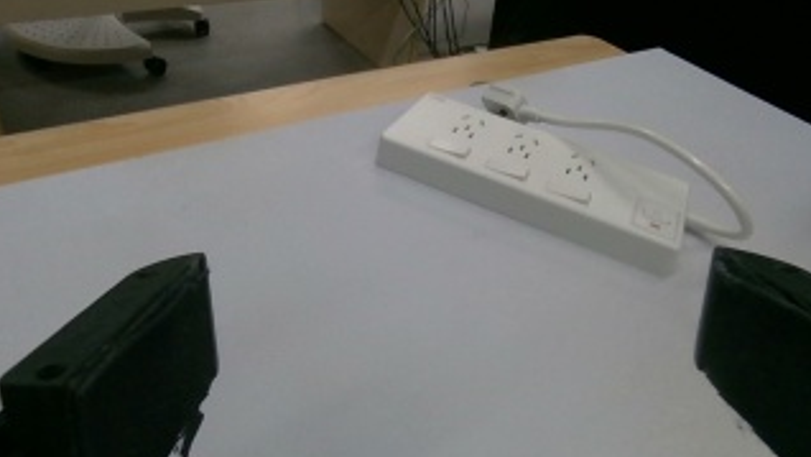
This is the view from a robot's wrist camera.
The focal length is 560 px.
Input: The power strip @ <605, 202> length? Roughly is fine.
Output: 21 centimeters.
